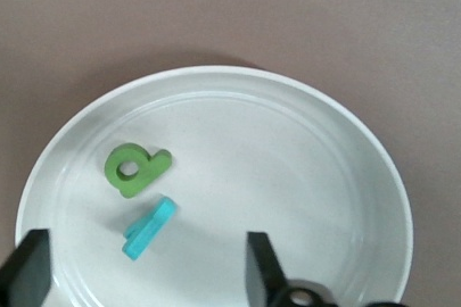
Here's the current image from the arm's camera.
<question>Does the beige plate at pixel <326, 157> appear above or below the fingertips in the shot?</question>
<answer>Above.</answer>
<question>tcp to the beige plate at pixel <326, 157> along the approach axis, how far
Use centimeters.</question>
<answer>6.0 cm.</answer>
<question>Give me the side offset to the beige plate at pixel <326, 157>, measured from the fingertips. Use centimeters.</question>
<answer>8.5 cm to the right.</answer>
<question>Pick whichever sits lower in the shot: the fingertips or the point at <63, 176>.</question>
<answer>The fingertips.</answer>
